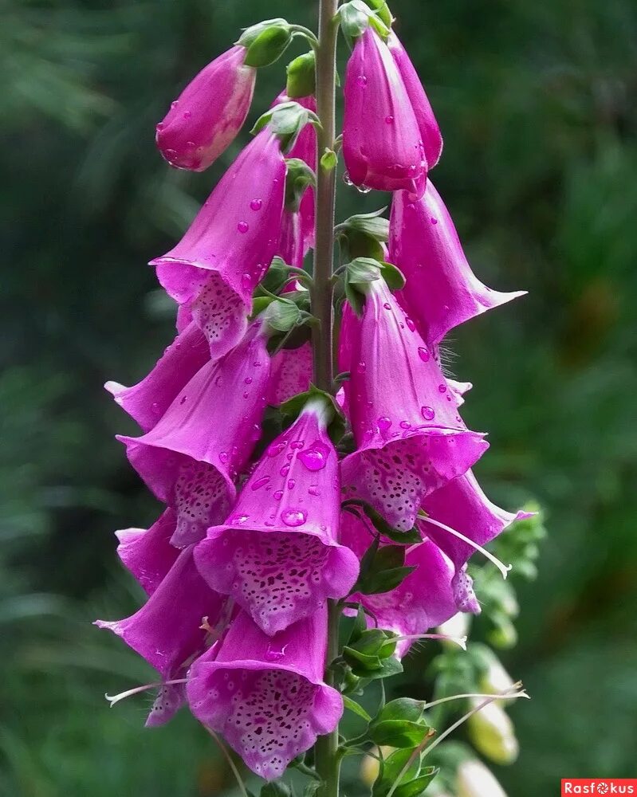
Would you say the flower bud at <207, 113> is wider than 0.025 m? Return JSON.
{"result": false}
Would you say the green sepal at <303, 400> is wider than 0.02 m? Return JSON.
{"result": false}
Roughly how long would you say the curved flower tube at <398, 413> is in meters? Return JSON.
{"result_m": 0.048}
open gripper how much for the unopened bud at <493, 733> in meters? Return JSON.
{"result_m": 0.012}
